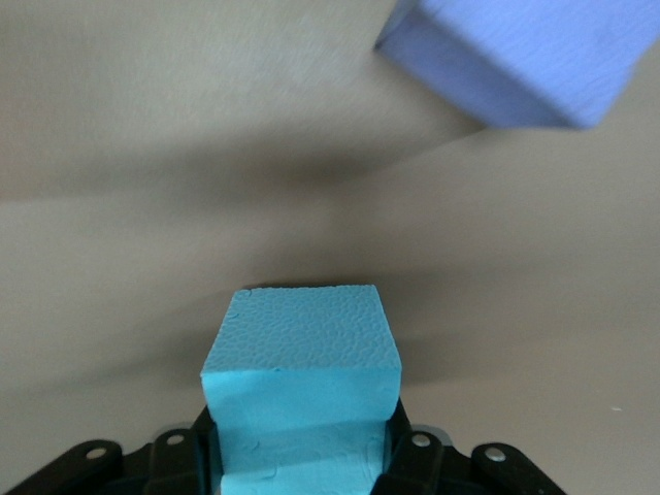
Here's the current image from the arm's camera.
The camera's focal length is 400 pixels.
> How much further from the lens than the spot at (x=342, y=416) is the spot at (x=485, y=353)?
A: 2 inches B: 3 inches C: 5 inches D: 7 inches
B: 3 inches
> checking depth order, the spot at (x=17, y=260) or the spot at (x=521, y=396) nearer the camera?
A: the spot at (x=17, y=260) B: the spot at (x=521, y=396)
A: the spot at (x=17, y=260)
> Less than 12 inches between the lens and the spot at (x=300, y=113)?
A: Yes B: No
A: Yes
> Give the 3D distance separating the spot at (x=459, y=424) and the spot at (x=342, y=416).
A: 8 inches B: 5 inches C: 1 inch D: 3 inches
B: 5 inches
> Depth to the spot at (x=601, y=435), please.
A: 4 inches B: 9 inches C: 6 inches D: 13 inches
B: 9 inches
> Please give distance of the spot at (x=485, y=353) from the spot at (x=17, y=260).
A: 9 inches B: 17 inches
A: 9 inches
